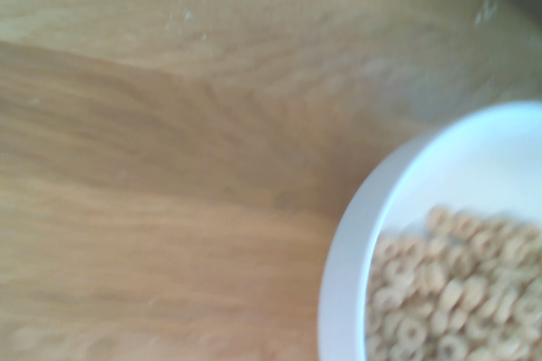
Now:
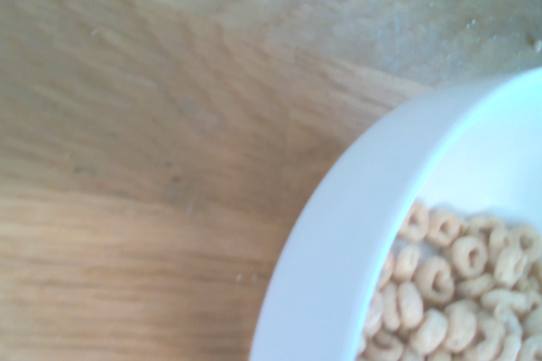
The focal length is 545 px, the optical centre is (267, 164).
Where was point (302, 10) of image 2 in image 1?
[357, 86]
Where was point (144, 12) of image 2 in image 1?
[259, 98]
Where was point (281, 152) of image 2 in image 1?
[347, 176]
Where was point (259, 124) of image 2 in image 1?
[331, 160]
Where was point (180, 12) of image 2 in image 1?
[280, 96]
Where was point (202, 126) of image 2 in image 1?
[295, 163]
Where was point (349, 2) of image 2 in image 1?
[390, 77]
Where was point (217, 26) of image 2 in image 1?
[302, 102]
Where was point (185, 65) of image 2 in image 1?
[283, 126]
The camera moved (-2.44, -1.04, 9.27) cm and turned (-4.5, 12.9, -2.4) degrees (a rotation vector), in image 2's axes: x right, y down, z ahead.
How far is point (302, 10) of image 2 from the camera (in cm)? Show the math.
In image 1: (357, 86)
Lens distortion: small
With the camera's turn undone = (357, 86) rotated by (4.5, -12.9, 2.4) degrees = (238, 44)
Parallax in x = 238 - 302 = -64 px
Pixels from centre = 238 - 267 = -29 px
Depth = (focal length * move right - pixels from centre * move ahead) / parallax = (545 * (-2.44) - (-29) * 9.27) / (-64) = (-1329.8 - (-268.83)) / (-64) = -1060.97 / (-64) = 16.6 cm
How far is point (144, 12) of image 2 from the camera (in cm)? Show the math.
In image 1: (259, 98)
Lens distortion: small
With the camera's turn undone = (259, 98) rotated by (4.5, -12.9, 2.4) degrees = (137, 48)
Parallax in y = 48 - 12 = 36 px
Pixels from centre = 48 - 164 = -116 px
Depth = (focal length * move down - pixels from centre * move ahead) / parallax = (545 * (-1.04) - (-116) * 9.27) / 36 = (-566.8 - (-1075.32)) / 36 = 508.52 / 36 = 14.1 cm
